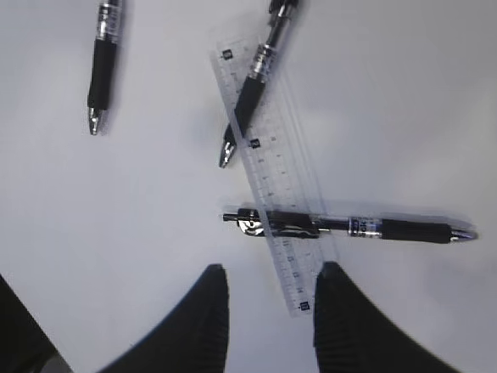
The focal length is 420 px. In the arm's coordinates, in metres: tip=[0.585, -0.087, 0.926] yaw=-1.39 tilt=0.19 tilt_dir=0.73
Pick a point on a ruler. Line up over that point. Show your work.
Ruler: at (274, 156)
Going straight down, the gripper lands at: (286, 172)
Gap right in the picture ~ -0.007 m
Gap up in the picture ~ 0.010 m
Picture right, in the arm's axes = (cos(yaw), sin(yaw)) = (cos(-1.39), sin(-1.39)) = (0.180, -0.984)
Picture up, in the arm's axes = (-sin(yaw), cos(yaw)) = (0.984, 0.180)
Move = gap right * picture right + gap up * picture up = -0.007 * (0.180, -0.984) + 0.010 * (0.984, 0.180) = (0.009, 0.009) m
Goal = tip + move = (0.585, -0.087) + (0.009, 0.009) = (0.594, -0.078) m
Length of the move = sqrt(0.009**2 + 0.009**2) = 0.013 m
Lined up to begin with (within 0.02 m)? 0.013 < 0.02, so yes
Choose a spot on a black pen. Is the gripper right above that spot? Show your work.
Black pen: at (285, 224)
Going straight down, the gripper lands at: (286, 172)
Gap right in the picture ~ 0.000 m
Gap up in the picture ~ -0.027 m
Picture right, in the arm's axes = (cos(yaw), sin(yaw)) = (cos(-1.39), sin(-1.39)) = (0.180, -0.984)
Picture up, in the arm's axes = (-sin(yaw), cos(yaw)) = (0.984, 0.180)
Move = gap right * picture right + gap up * picture up = 0.000 * (0.180, -0.984) + (-0.027) * (0.984, 0.180) = (-0.027, -0.005) m
Goal = tip + move = (0.585, -0.087) + (-0.027, -0.005) = (0.558, -0.092) m
Length of the move = sqrt((-0.027)**2 + (-0.005)**2) = 0.027 m
Lined up (within 0.02 m)? 0.027 >= 0.02, so no
